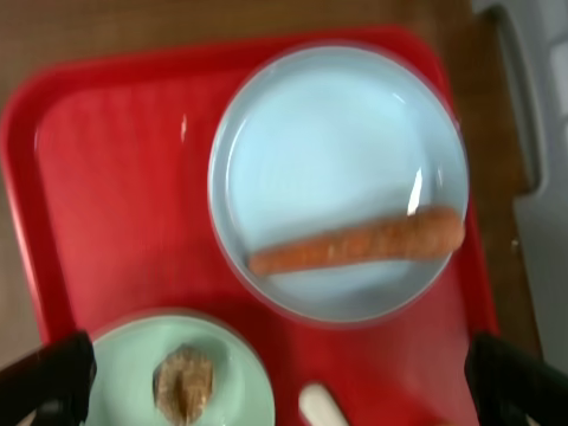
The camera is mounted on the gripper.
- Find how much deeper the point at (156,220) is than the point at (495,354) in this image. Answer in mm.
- About 167 millimeters.
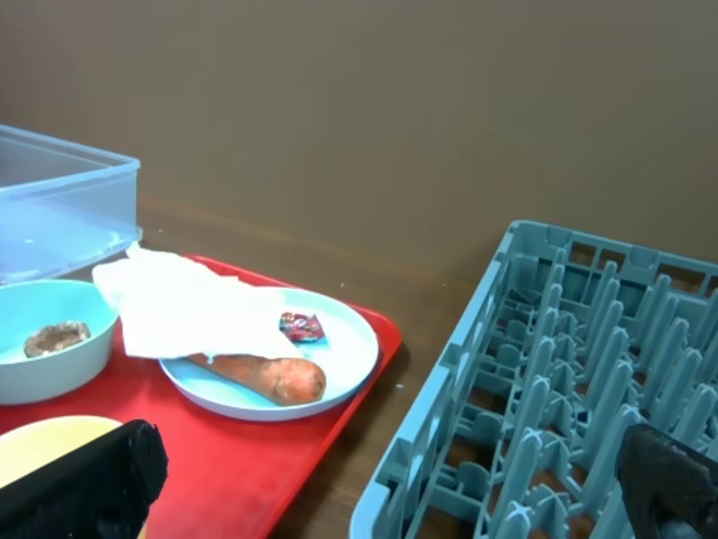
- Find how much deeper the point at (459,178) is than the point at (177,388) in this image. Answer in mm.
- About 202 millimeters.
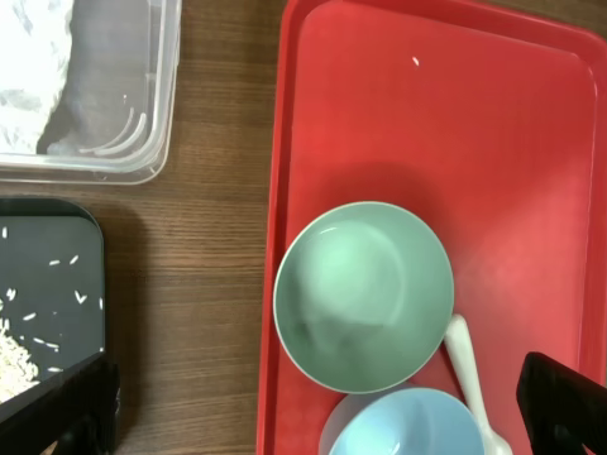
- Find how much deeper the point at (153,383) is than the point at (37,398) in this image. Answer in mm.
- About 198 millimeters.
